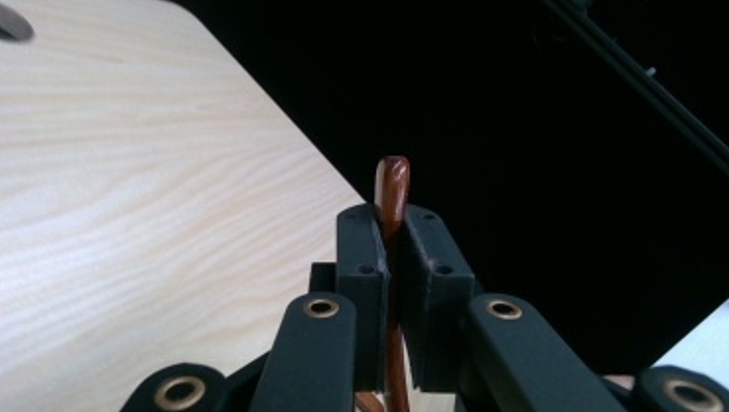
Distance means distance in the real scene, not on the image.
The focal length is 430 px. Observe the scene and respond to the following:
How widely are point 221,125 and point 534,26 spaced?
1.011 m

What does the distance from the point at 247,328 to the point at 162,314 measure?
0.050m

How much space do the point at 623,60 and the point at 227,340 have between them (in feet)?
3.784

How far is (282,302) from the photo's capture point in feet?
0.924

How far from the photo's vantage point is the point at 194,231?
0.883ft

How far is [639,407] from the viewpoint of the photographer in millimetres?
55

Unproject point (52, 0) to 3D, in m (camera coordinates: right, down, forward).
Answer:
(-0.251, -0.164, 0.332)

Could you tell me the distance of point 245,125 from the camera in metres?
0.407

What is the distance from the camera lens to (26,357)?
16.3cm

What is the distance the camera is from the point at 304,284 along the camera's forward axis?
0.308 m

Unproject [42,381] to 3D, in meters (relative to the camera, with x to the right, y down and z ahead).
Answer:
(-0.127, 0.069, 0.161)

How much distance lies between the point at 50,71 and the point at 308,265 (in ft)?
0.725

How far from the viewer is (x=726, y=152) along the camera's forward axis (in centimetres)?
102.2

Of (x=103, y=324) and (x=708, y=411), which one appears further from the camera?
(x=103, y=324)

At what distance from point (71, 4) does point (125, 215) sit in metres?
0.229

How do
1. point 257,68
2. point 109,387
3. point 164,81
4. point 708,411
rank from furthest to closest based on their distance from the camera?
point 257,68 > point 164,81 > point 109,387 > point 708,411

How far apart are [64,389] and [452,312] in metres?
0.171

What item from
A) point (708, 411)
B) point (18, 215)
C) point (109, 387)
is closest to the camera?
point (708, 411)

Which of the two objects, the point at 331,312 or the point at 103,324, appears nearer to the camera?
the point at 331,312

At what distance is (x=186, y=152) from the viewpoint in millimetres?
318

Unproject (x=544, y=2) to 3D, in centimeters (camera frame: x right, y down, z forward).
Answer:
(45.0, -50.8, 109.1)

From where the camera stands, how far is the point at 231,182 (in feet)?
1.084
